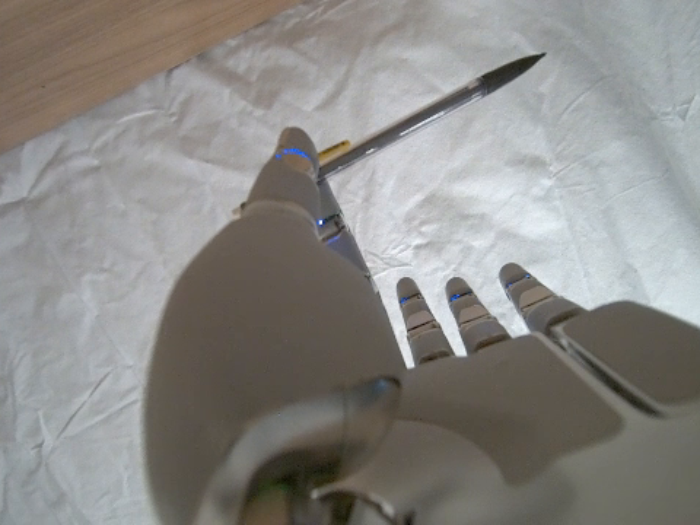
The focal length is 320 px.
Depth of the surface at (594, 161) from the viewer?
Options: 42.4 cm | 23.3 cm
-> 42.4 cm
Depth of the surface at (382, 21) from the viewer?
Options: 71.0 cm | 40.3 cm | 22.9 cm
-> 40.3 cm
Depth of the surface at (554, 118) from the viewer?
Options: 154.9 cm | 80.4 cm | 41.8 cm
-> 41.8 cm
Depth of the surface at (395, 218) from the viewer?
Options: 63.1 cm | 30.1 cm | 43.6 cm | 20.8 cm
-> 43.6 cm
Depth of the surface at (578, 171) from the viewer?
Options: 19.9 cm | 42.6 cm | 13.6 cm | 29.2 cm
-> 42.6 cm
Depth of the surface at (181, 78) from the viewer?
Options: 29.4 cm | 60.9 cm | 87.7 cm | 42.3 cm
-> 42.3 cm
